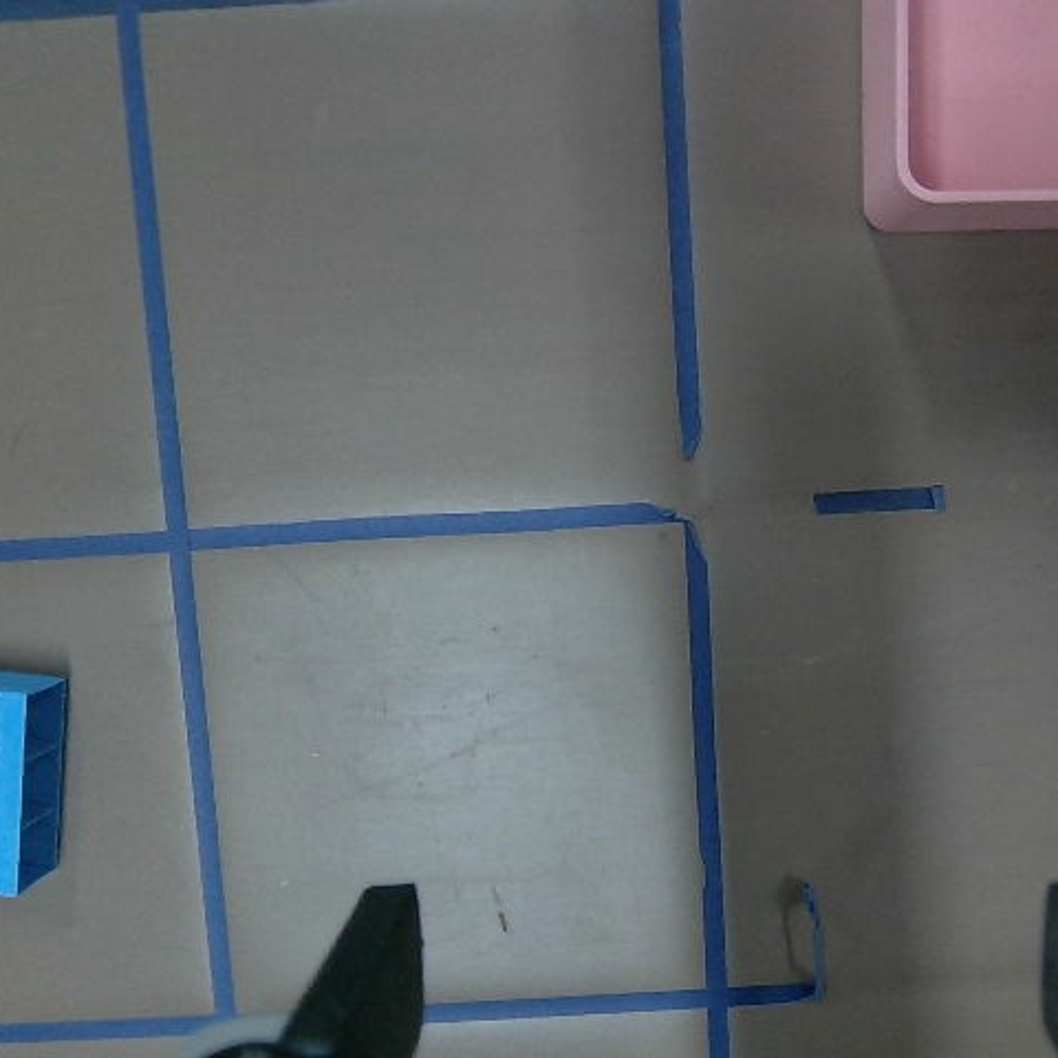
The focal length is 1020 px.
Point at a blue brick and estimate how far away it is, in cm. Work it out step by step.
Location: (5, 783)
Endpoints: (8, 671), (8, 895)
Size in the image = 895 - 671 = 224 px
Real size ~ 10.1 cm
Depth = focal length * real size / size in the image = 1020 * 10.1 / 224 = 46.0 cm
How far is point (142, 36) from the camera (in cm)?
45.2
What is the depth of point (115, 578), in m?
0.476
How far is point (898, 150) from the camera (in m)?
0.367
